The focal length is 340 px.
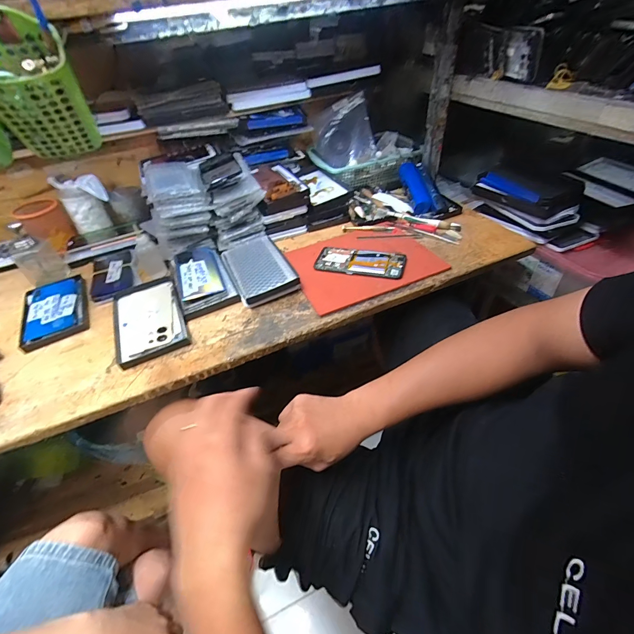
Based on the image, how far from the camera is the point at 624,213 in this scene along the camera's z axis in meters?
0.595

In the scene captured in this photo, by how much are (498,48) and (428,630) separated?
808 mm

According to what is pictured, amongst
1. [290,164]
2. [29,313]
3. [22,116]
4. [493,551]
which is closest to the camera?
[493,551]

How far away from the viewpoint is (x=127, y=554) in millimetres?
498

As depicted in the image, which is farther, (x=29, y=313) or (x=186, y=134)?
(x=186, y=134)

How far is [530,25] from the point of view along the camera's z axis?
0.500 meters

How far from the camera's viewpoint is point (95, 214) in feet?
2.379

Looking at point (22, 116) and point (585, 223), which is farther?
point (585, 223)

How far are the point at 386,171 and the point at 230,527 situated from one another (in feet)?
2.572

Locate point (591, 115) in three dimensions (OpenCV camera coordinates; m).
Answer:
(0.366, -0.268, 0.448)

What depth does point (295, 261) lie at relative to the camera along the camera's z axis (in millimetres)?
637

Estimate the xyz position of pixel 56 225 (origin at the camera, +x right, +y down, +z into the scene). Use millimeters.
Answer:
(-579, -204, 748)

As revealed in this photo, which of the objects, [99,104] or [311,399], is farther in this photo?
[99,104]

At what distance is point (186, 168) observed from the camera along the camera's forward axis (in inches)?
27.39

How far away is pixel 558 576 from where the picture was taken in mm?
210

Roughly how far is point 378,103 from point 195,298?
26.25 inches

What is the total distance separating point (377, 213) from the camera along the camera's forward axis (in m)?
0.714

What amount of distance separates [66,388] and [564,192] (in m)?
0.856

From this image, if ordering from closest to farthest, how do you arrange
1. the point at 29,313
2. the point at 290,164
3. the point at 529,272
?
the point at 29,313, the point at 529,272, the point at 290,164

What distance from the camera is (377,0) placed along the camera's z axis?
0.492 meters

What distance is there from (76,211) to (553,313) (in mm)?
868

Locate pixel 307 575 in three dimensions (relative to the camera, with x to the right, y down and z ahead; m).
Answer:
(-0.012, 0.327, 0.425)

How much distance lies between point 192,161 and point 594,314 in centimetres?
74.7
